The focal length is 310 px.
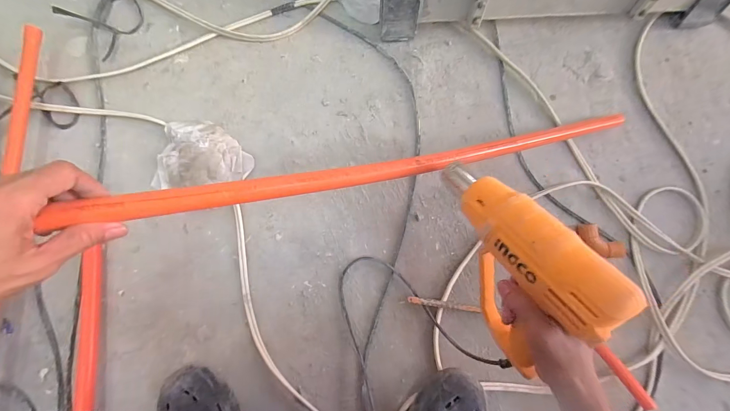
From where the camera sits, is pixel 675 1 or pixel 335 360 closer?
pixel 335 360

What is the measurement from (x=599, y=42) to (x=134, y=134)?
990 mm

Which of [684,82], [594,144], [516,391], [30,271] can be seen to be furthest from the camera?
[684,82]

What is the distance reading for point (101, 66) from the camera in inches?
24.41

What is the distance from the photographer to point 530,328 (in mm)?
322

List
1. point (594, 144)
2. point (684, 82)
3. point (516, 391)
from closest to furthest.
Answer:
point (516, 391), point (594, 144), point (684, 82)

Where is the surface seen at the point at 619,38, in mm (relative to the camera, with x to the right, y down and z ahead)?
(561, -367, 674)

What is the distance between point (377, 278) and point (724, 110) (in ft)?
2.73

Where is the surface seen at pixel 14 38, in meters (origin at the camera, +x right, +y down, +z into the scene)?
(-0.716, -0.341, 0.626)

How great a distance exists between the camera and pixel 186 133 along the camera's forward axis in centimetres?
58.0

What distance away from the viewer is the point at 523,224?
310mm

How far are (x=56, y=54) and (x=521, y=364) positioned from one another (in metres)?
0.99

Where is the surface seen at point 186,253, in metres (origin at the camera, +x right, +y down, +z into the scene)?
(-0.326, 0.088, 0.560)

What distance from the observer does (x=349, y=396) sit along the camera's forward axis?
1.721 ft

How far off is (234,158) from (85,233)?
0.34 m

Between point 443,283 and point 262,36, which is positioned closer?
point 443,283

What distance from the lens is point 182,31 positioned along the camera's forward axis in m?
0.64

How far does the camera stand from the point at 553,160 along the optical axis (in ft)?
1.95

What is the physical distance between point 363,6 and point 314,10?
10.5 centimetres

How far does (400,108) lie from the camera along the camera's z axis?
0.61 meters

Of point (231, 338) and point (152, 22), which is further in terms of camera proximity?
point (152, 22)

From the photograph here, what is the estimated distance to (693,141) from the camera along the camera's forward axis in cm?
63.7

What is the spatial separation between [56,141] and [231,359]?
54.4cm
